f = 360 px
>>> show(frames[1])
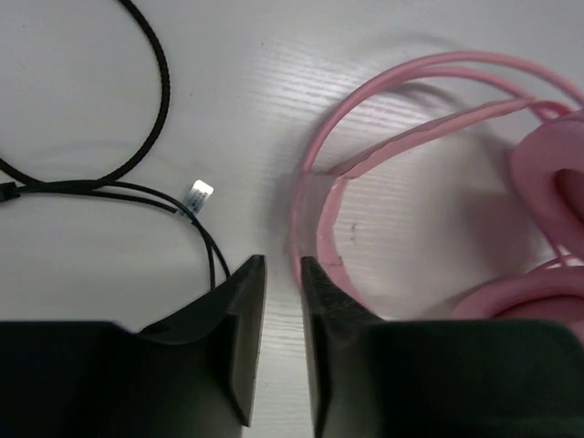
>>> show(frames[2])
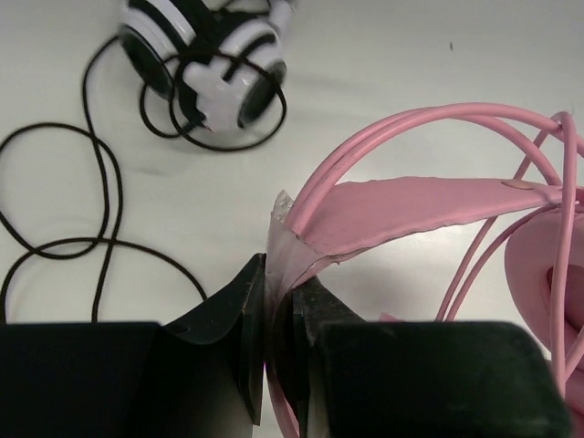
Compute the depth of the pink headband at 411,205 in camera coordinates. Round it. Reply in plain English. Around 14 centimeters.
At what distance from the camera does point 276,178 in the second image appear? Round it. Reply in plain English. Depth: 34 centimeters.
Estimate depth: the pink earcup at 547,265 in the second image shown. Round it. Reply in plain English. Roughly 18 centimeters.
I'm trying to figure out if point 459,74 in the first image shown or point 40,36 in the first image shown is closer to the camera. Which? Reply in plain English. Point 40,36 in the first image shown is closer.
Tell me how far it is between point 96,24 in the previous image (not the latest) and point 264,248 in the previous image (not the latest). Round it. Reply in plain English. My estimate is 15 centimeters.
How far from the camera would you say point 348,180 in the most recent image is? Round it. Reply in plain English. That's 35 centimeters.
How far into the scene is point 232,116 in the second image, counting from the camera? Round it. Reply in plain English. It's roughly 29 centimeters from the lens.
